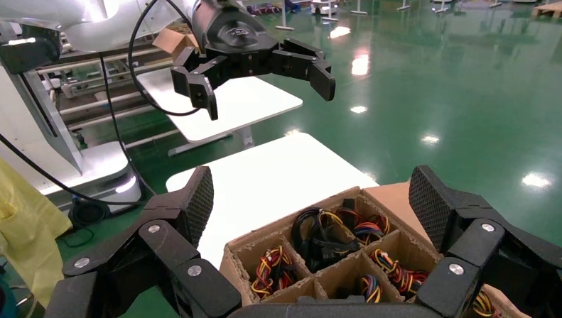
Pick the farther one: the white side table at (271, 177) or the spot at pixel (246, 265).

white side table at (271, 177)

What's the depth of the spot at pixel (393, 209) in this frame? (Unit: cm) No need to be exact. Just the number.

49

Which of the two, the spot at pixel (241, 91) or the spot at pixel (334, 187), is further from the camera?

spot at pixel (241, 91)

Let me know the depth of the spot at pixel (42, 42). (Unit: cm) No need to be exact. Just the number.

144

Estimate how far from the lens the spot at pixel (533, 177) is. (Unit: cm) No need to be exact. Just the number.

181

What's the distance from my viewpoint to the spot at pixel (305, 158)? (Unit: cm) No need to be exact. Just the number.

113

